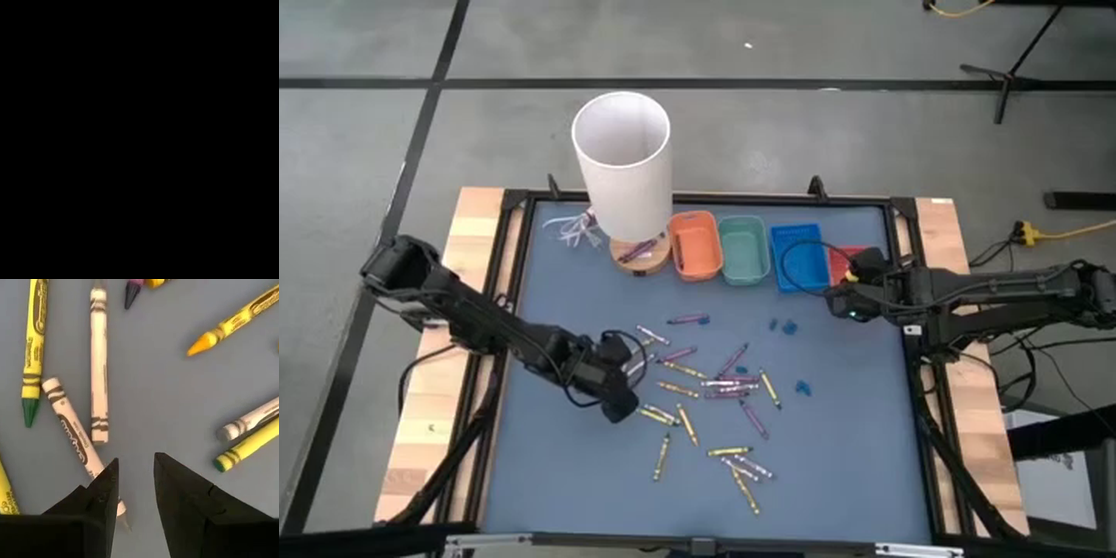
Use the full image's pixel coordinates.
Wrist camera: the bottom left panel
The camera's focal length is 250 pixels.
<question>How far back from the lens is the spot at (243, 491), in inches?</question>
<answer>approximately 6.3 inches</answer>
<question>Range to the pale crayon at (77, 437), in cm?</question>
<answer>approximately 12.5 centimetres</answer>
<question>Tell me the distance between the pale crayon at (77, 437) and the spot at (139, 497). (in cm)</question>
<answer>approximately 4.9 centimetres</answer>
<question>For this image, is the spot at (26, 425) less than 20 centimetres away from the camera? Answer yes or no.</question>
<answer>yes</answer>
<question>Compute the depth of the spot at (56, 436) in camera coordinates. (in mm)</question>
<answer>approximately 127 millimetres</answer>
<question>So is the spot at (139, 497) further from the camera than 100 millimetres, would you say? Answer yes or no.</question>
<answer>yes</answer>
